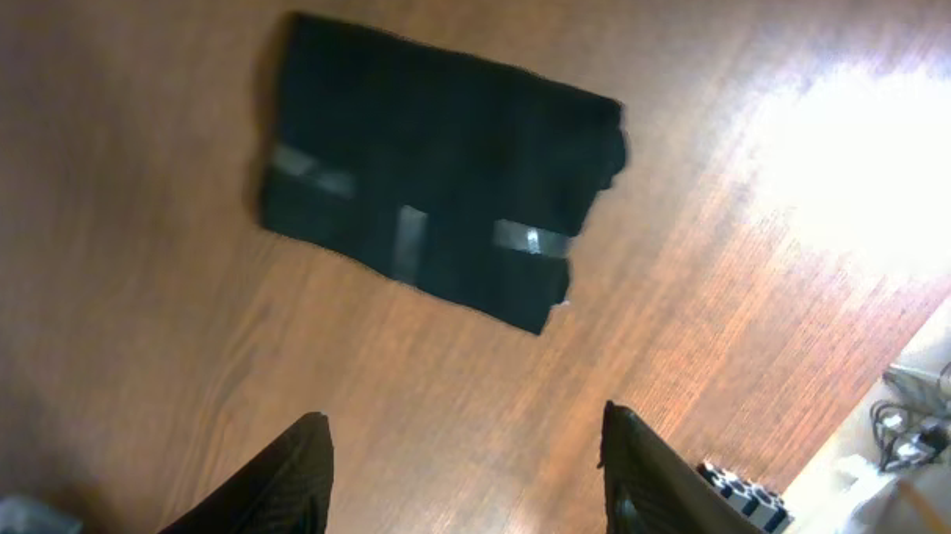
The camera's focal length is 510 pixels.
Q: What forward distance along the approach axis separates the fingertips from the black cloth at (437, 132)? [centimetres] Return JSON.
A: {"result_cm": 19}
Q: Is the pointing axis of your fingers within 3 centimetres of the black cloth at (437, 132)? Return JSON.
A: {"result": true}
